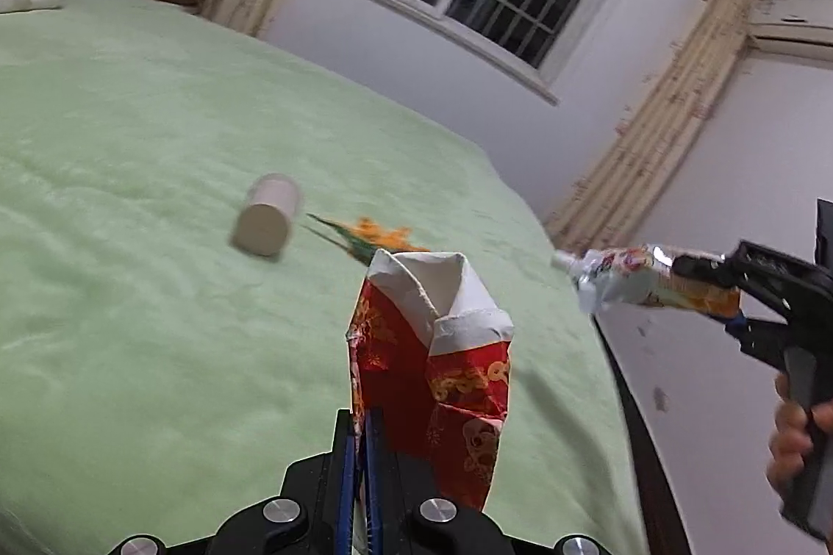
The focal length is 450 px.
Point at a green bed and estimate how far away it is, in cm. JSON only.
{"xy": [29, 250], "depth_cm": 23.2}
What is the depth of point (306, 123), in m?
0.76
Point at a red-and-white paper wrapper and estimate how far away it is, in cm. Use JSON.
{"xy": [433, 367], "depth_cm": 11.4}
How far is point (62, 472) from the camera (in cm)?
16.1
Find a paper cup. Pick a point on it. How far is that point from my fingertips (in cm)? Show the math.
Where the fingertips would meet: pixel (360, 433), depth ≈ 13.1 cm
Paper cup: pixel (267, 217), depth ≈ 34.7 cm
Ahead = object depth - fingertip depth = 34.7 - 13.1 = 21.6 cm
Right of the fingertips ≈ -7.4 cm
Down from the fingertips ≈ -11.2 cm
Distance = √(ahead² + right² + down²) = √(21.6² + (-7.4)² + (-11.2)²) = 25.4 cm
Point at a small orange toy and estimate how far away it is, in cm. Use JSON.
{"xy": [374, 235], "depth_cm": 44.2}
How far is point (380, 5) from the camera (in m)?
1.94
